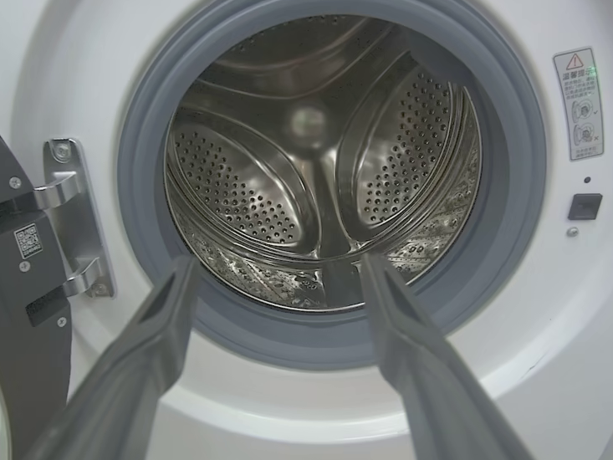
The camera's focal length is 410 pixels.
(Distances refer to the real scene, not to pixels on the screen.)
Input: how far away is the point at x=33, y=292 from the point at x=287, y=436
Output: 286 millimetres
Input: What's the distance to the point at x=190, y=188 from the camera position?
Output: 733 millimetres
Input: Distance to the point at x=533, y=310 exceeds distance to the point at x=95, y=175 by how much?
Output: 63 millimetres
